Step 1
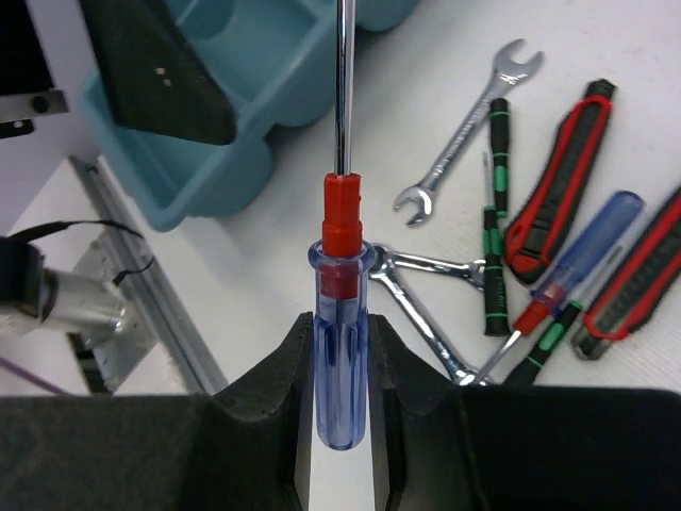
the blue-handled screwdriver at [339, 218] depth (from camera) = 12.0 cm.
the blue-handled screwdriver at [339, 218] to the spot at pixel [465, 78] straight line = 31.2 cm.
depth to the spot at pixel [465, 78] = 37.1 cm.
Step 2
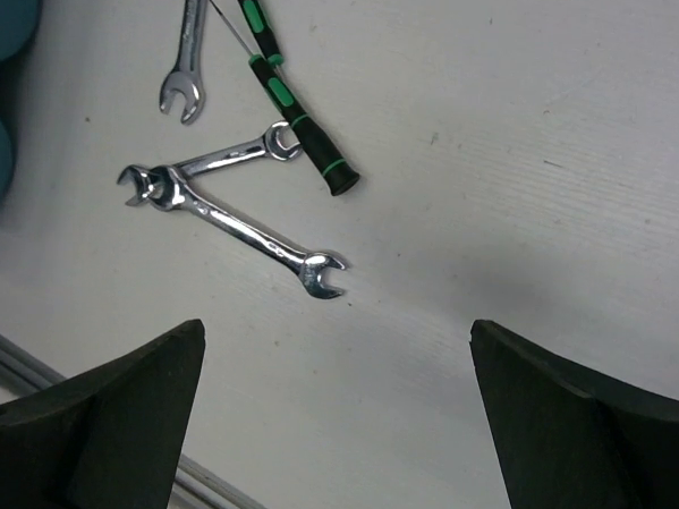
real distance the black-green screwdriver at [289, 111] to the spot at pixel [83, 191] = 19.0 cm.
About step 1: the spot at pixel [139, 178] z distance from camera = 40.7 cm.
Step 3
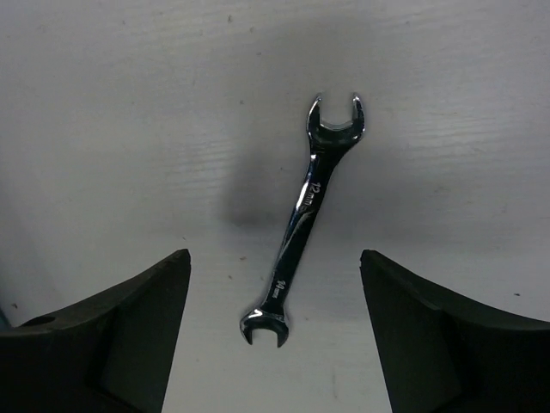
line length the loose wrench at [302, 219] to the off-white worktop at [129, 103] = 9.7 cm.
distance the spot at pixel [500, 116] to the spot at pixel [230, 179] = 11.8 cm.
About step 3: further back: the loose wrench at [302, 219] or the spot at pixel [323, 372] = The spot at pixel [323, 372].
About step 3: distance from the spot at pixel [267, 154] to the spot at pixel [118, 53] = 7.8 cm.
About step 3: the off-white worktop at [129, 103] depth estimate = 15.4 cm.
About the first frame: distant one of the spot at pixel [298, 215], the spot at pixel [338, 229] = The spot at pixel [298, 215].
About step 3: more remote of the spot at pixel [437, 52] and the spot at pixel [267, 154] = The spot at pixel [267, 154].
